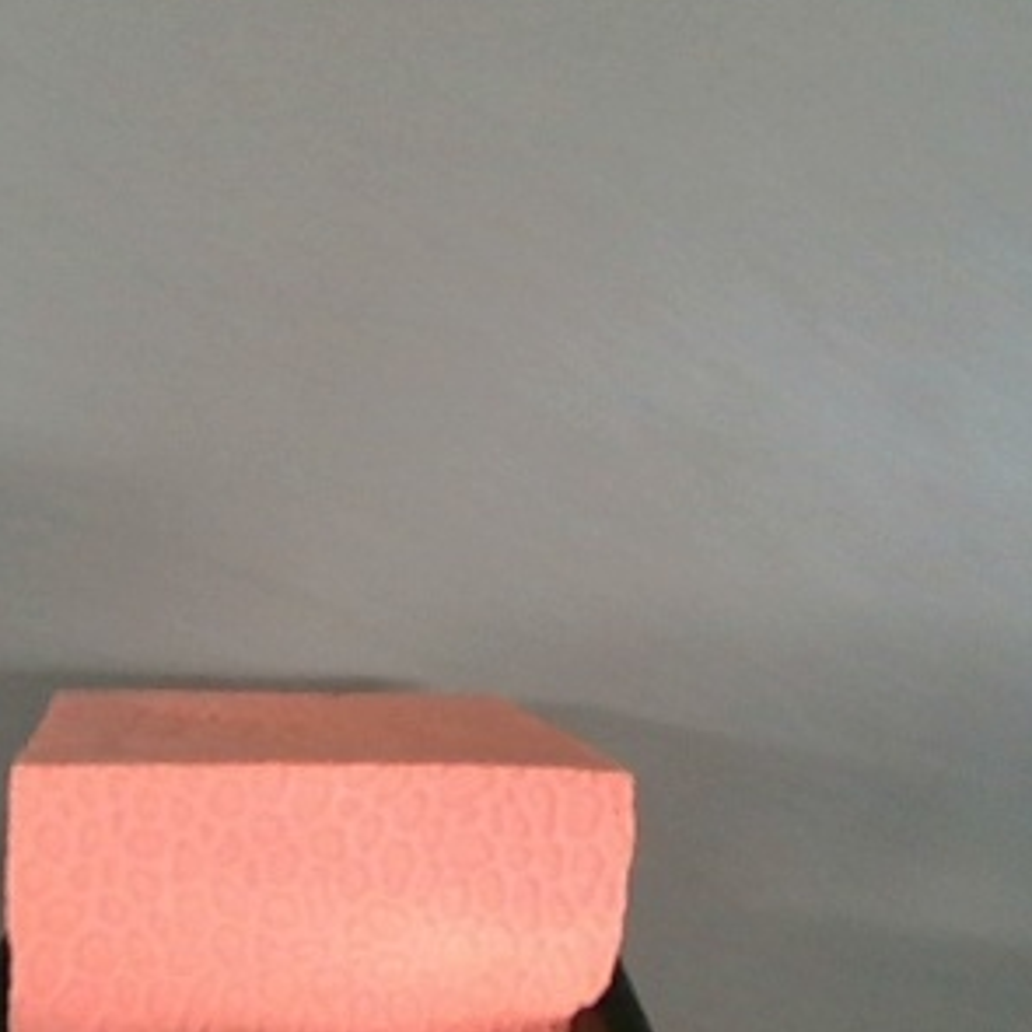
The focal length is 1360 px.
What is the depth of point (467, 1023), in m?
0.13
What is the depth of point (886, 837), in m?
0.21
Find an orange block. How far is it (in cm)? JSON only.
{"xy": [313, 925], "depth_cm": 12.8}
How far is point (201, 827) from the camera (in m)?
0.13
